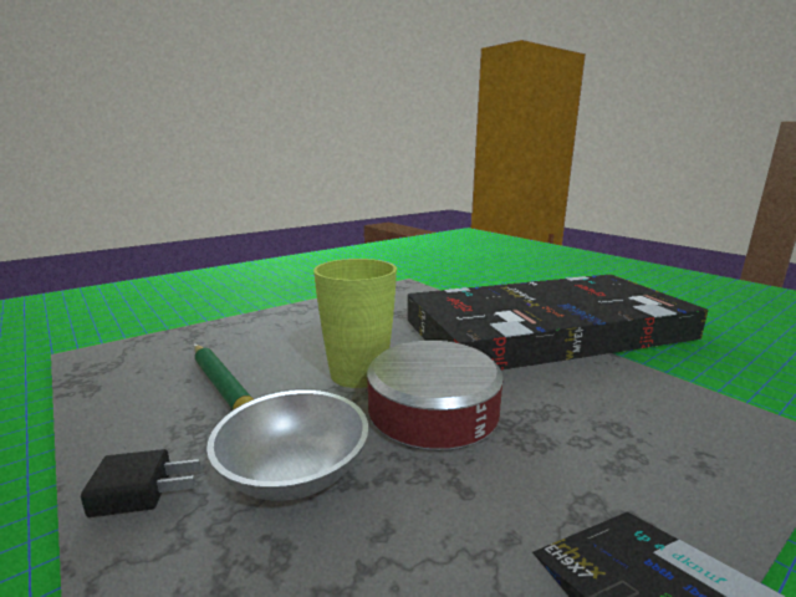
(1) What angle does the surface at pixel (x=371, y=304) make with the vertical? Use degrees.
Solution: 4°.
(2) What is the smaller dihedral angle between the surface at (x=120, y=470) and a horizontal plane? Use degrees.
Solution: 0°.
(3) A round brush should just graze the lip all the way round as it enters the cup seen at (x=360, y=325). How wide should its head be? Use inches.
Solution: 2.1 inches.
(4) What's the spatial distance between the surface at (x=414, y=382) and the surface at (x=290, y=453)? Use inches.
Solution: 3.2 inches.
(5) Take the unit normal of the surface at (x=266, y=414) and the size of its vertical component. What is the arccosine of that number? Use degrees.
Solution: 62°.
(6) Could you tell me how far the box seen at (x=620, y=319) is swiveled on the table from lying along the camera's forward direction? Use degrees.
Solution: 73°.
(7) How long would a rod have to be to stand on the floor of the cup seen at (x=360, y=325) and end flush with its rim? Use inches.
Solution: 3.2 inches.
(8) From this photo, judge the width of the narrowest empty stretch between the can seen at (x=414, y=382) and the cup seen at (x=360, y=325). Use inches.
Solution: 0.3 inches.
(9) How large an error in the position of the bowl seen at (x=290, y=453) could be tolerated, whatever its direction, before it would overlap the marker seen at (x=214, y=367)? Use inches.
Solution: 0.7 inches.
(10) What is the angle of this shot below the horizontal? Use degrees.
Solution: 19°.
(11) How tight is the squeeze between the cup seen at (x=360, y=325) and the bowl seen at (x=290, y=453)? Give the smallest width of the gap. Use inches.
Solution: 1.8 inches.
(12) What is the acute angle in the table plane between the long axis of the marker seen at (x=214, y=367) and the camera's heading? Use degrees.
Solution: 38°.
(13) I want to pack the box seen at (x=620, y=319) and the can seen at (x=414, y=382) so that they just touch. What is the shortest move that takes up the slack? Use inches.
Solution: 0.4 inches.
